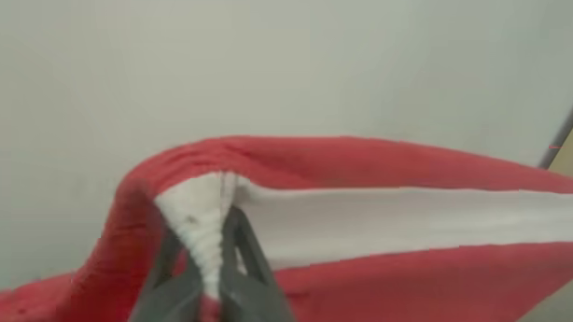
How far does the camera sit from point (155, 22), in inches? Point (155, 22) sits about 13.6 inches away.
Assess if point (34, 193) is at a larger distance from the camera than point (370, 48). no
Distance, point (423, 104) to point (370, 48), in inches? 6.9 inches or so.
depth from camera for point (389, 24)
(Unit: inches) Approximately 22.4 inches.
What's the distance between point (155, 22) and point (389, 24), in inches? Estimated: 12.3 inches.
